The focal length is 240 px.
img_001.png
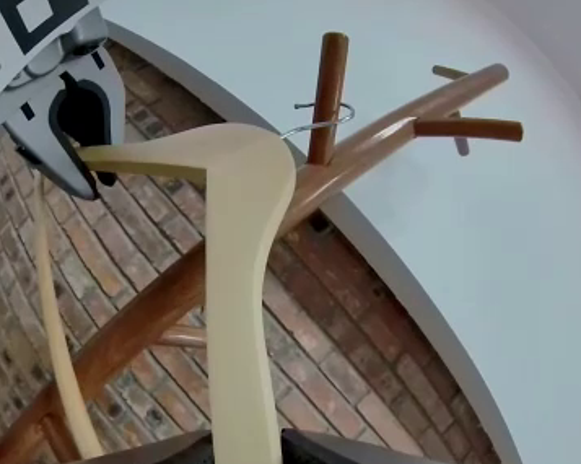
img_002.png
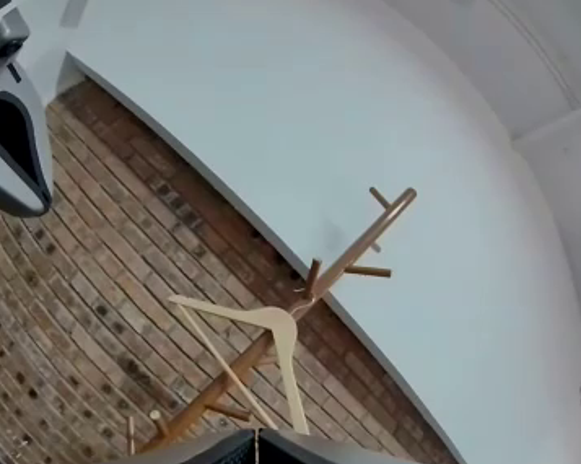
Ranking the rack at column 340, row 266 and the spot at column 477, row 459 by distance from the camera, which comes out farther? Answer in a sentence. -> Comparing the rack at column 340, row 266 with the spot at column 477, row 459, the object at greater depth is the spot at column 477, row 459.
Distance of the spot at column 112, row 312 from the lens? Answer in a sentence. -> The spot at column 112, row 312 sits 60.9 centimetres from the camera.
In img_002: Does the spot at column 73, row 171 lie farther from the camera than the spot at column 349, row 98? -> No
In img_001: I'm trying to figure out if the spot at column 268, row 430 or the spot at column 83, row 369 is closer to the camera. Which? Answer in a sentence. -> When the spot at column 268, row 430 and the spot at column 83, row 369 are compared by distance to the camera, the closer is the spot at column 268, row 430.
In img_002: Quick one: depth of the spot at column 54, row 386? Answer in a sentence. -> The distance between the lens and the spot at column 54, row 386 is 46.6 centimetres.
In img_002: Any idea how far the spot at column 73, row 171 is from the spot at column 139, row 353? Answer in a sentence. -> The spot at column 73, row 171 and the spot at column 139, row 353 sit about 68.2 centimetres from each other.
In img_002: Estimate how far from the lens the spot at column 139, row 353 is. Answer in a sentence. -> The spot at column 139, row 353 has a depth from the camera of 58.9 centimetres.
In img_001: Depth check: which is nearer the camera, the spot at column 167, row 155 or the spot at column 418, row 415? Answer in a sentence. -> For the spot at column 167, row 155 versus the spot at column 418, row 415, closer to the camera is the spot at column 167, row 155.
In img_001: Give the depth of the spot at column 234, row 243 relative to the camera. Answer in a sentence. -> The distance between the camera and the spot at column 234, row 243 comes out to 10.7 centimetres.
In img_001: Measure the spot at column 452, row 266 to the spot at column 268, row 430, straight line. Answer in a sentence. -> The real-world distance between the spot at column 452, row 266 and the spot at column 268, row 430 is approximately 40.1 centimetres.
